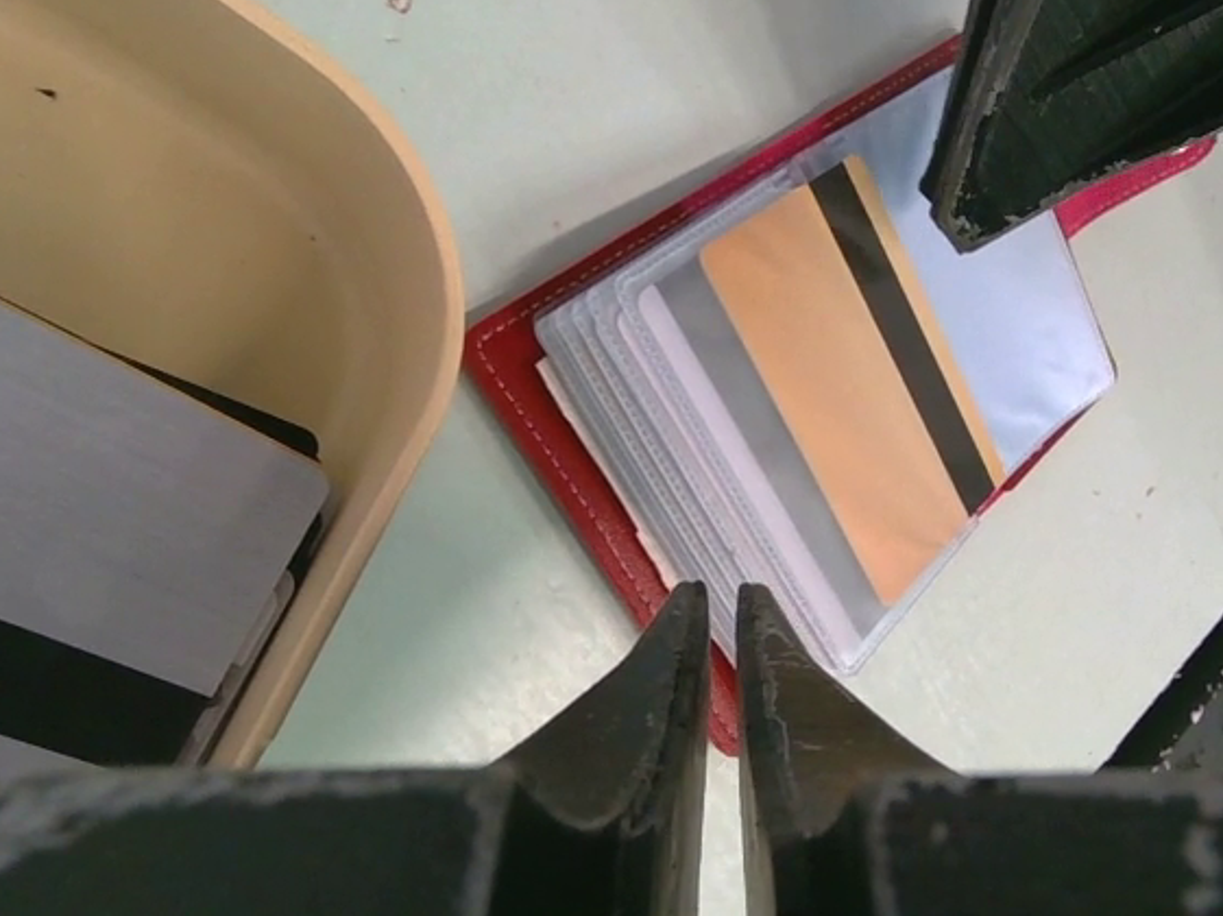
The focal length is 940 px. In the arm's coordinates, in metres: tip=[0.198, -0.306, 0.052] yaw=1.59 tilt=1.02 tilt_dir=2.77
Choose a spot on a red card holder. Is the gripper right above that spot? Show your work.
Red card holder: at (504, 356)
Going straight down, the gripper lands at: (602, 585)
Error right in the picture ~ -0.022 m
Error up in the picture ~ 0.043 m
Picture right, in the arm's axes = (cos(yaw), sin(yaw)) = (cos(1.59), sin(1.59)) = (-0.019, 1.000)
Picture up, in the arm's axes = (-sin(yaw), cos(yaw)) = (-1.000, -0.019)
Move = error right * picture right + error up * picture up = -0.022 * (-0.019, 1.000) + 0.043 * (-1.000, -0.019) = (-0.043, -0.023) m
Goal = tip + move = (0.198, -0.306) + (-0.043, -0.023) = (0.155, -0.329) m
Length of the move = sqrt((-0.043)**2 + (-0.023)**2) = 0.049 m
Lined up (within 0.02 m)? 0.049 >= 0.02, so no
